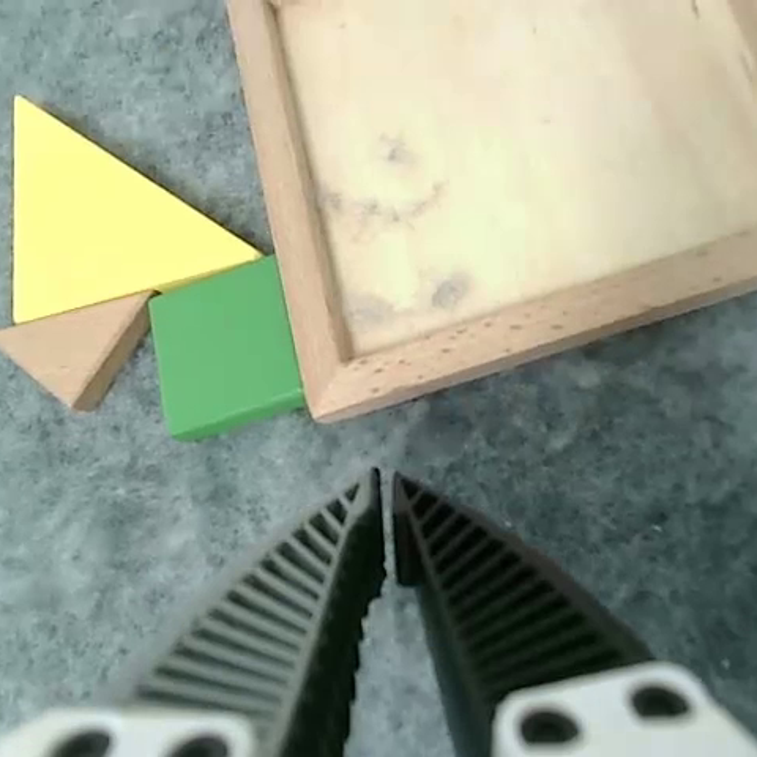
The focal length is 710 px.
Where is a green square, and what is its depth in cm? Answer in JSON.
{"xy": [224, 349], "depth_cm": 15.9}
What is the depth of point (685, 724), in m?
0.070
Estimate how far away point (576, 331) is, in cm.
13.8
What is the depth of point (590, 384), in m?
0.138
